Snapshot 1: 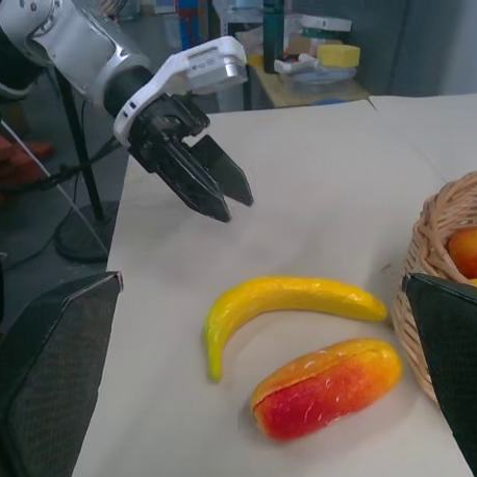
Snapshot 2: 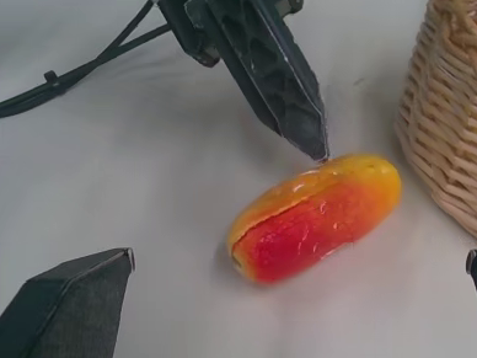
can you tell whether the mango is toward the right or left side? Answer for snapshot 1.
right

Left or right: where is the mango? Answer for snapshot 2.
right

